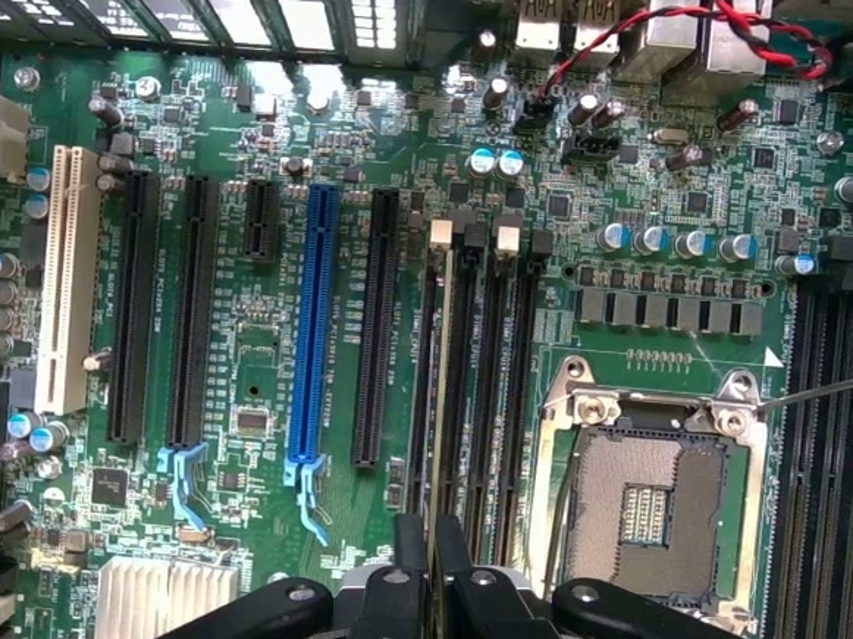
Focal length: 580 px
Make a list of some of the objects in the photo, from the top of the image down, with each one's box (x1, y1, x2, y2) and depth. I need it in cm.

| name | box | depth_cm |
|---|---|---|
| cylindrical capacitor | [483, 76, 509, 110] | 18.2 |
| cylindrical capacitor | [567, 94, 599, 126] | 18.1 |
| cylindrical capacitor | [88, 97, 123, 126] | 18.8 |
| cylindrical capacitor | [716, 98, 759, 132] | 18.0 |
| cylindrical capacitor | [592, 100, 625, 129] | 18.1 |
| cylindrical capacitor | [665, 144, 703, 172] | 18.0 |
| white PCI slot | [35, 145, 101, 414] | 18.2 |
| cylindrical capacitor | [467, 148, 495, 178] | 18.6 |
| black expansion slot | [107, 170, 160, 445] | 19.1 |
| black expansion slot | [166, 175, 219, 448] | 19.3 |
| blue expansion slot | [283, 184, 341, 545] | 18.6 |
| black expansion slot | [352, 188, 399, 469] | 19.0 |
| cylindrical capacitor | [596, 223, 628, 253] | 18.6 |
| cylindrical capacitor | [633, 226, 667, 256] | 18.5 |
| cylindrical capacitor | [718, 234, 756, 263] | 18.5 |
| cylindrical capacitor | [774, 254, 816, 278] | 18.4 |

